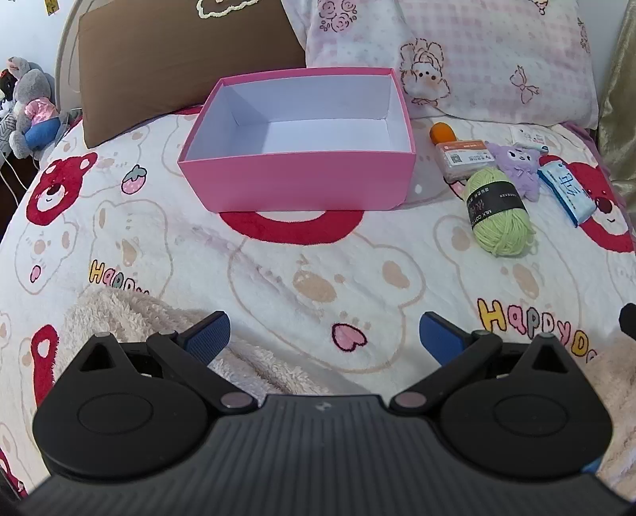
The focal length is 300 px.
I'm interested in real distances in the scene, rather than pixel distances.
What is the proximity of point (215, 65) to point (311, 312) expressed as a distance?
50.9cm

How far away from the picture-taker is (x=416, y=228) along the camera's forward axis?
38.0cm

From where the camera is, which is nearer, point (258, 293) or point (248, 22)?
point (258, 293)

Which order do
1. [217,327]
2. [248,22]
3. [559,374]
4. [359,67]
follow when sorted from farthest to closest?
[248,22] > [359,67] > [217,327] > [559,374]

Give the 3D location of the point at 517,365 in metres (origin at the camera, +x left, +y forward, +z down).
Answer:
(-0.057, 0.067, 0.035)

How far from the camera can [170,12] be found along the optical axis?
0.417 meters

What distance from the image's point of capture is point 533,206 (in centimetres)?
37.7

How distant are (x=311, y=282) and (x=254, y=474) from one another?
31.2cm

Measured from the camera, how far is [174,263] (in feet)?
1.223

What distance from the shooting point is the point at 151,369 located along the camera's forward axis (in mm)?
84

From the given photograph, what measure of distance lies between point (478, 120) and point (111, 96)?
78.6 centimetres

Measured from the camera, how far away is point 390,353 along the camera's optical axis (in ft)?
0.983

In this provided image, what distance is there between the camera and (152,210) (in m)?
0.429

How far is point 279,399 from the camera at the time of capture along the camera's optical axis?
0.061 metres

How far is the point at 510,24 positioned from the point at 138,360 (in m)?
0.671

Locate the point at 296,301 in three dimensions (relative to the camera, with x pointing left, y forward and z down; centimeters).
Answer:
(2.8, 33.4, 6.5)

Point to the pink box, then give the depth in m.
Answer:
(298,182), 0.355 m

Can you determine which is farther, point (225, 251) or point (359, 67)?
point (359, 67)
